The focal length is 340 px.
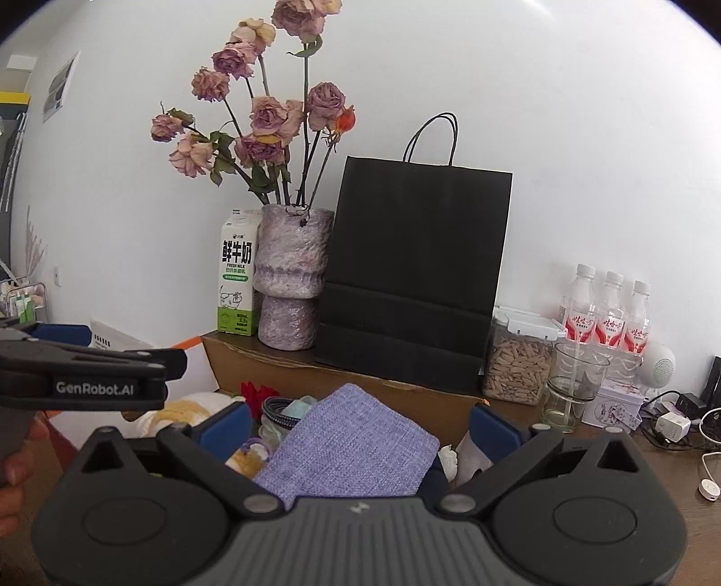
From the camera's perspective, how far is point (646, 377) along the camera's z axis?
432mm

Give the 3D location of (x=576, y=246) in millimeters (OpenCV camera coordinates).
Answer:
(373, -137, 484)

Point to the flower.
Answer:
(251, 402)

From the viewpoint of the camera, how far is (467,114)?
488 millimetres

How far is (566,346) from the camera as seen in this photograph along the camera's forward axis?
1.391ft

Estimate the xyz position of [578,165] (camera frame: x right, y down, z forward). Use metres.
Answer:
(0.381, -0.281, 0.447)

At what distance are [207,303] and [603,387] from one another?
82.0 centimetres

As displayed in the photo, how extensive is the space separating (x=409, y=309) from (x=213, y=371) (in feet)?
0.936

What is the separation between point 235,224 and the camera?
1.874ft

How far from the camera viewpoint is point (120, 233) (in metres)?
0.815

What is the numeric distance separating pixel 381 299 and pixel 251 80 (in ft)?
1.960

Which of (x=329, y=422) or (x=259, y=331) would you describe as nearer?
(x=329, y=422)

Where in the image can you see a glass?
(572, 387)

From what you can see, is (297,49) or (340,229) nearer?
(340,229)

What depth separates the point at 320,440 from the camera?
22.7cm

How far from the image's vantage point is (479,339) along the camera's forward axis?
1.499ft

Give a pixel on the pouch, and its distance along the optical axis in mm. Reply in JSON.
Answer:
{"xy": [352, 446], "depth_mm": 226}

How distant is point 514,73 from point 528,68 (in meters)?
0.033

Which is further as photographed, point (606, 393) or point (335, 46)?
point (335, 46)

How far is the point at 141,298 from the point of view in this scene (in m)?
0.831
